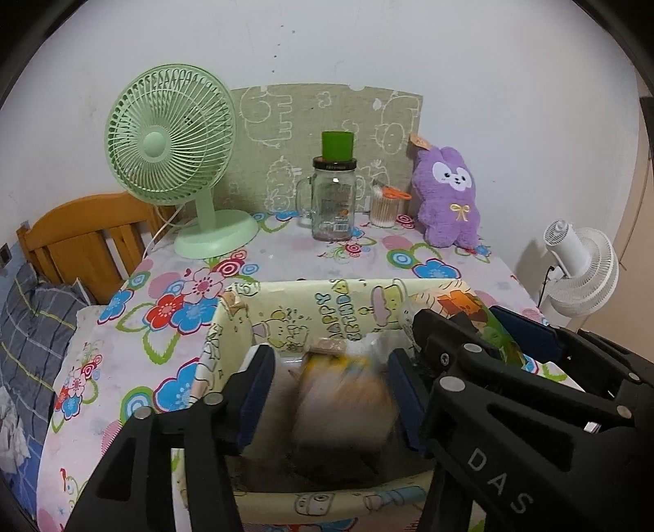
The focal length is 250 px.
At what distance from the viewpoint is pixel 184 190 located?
0.983 ft

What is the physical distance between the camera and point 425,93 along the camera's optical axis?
14.88 inches

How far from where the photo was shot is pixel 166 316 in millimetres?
283

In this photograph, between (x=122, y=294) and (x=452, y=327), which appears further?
(x=122, y=294)

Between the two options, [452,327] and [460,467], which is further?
[452,327]

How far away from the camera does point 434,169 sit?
0.416 m

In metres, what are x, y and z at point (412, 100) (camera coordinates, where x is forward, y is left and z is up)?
(0.390, -0.168, 0.378)

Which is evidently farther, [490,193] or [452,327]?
[490,193]

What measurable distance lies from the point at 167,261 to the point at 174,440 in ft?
1.359

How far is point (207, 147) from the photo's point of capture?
25.9 centimetres

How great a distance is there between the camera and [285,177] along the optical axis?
0.496 metres

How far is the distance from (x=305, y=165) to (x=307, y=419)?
485 millimetres

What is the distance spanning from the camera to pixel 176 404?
0.195m

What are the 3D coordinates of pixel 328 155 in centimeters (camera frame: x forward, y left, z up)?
(35.4, 0.1, 20.3)

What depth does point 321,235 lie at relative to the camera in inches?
16.86

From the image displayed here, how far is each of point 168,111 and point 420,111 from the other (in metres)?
0.459

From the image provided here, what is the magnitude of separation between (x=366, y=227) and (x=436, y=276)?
0.180 meters

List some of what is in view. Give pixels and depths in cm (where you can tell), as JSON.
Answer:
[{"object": "yellow cartoon tissue pack", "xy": [343, 393]}, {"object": "fabric storage box", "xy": [327, 293], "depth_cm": 19.1}]
